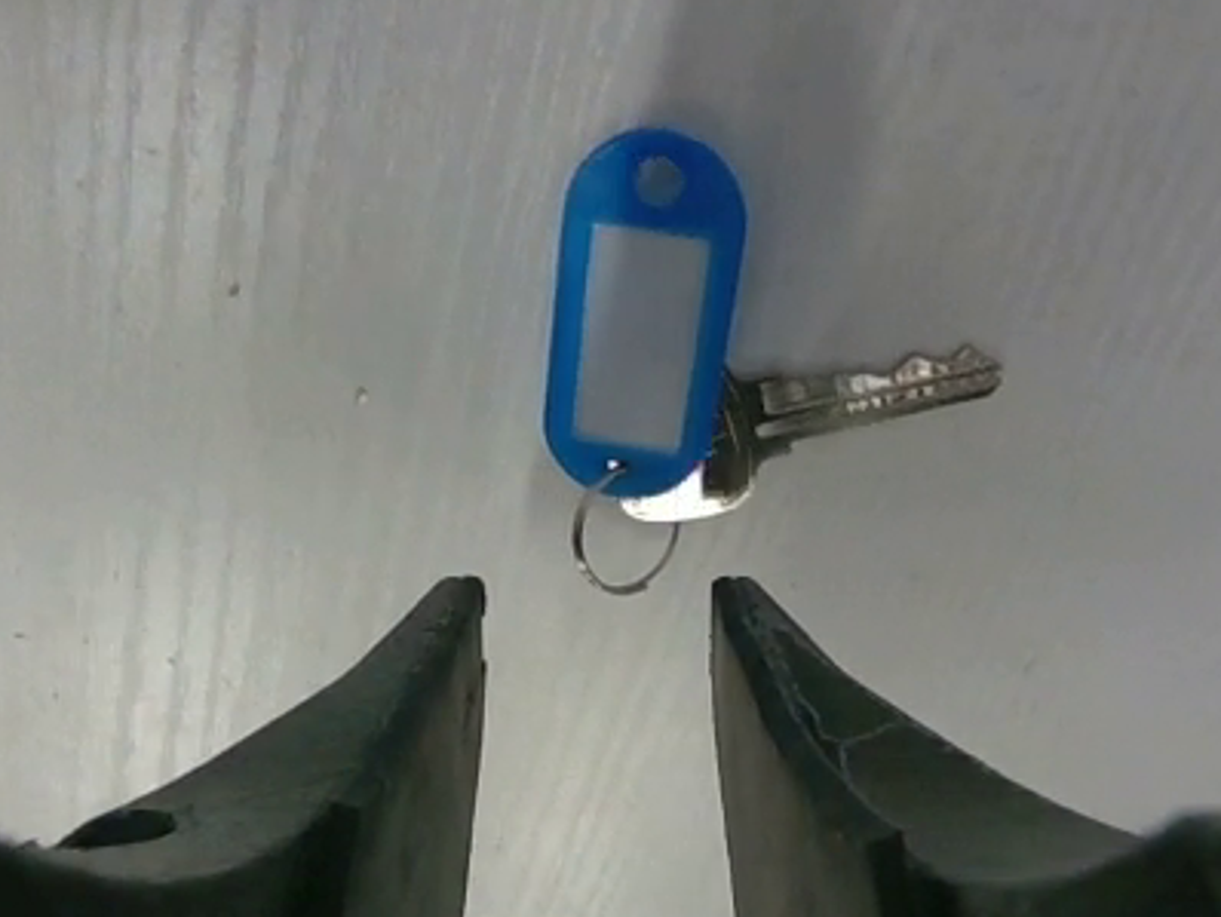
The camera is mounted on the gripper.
What would you say the width of the blue tag at pixel [651, 237] is (mm)? Leave out the unit.
22
distance from camera to the blue tag at pixel [651, 237] (mm)? Leave out the unit.
143
